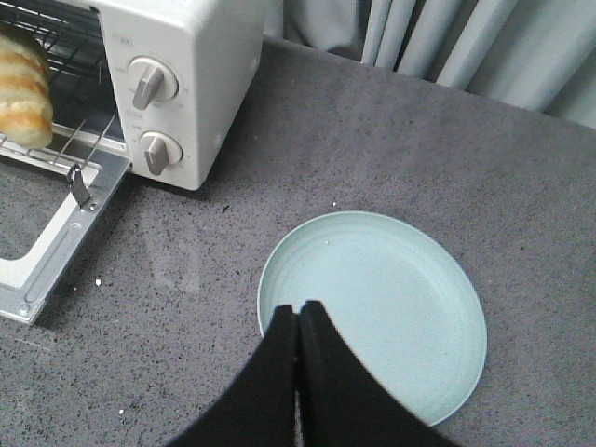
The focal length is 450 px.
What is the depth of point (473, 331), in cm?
40.2
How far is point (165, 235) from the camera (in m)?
0.429
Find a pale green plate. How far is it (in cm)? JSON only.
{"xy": [400, 300], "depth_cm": 42.5}
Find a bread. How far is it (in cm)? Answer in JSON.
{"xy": [25, 106], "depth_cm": 35.5}
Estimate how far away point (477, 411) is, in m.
0.384
